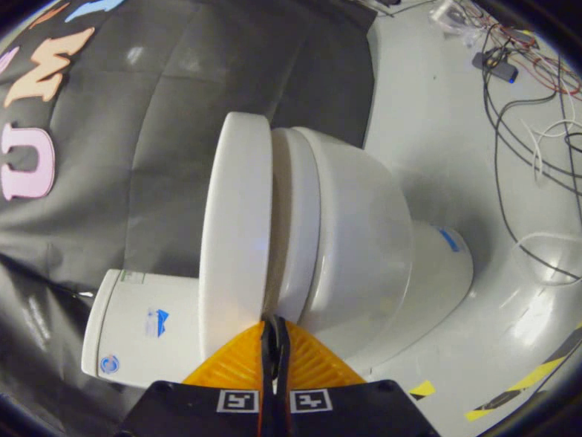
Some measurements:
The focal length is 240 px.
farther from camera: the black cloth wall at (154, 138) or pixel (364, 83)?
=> pixel (364, 83)
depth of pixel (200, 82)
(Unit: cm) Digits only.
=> 52.1
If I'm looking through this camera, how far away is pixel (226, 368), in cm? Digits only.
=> 8.2
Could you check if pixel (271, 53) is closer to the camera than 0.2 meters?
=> No
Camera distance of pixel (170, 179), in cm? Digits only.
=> 60.6
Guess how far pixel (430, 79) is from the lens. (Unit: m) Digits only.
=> 0.479
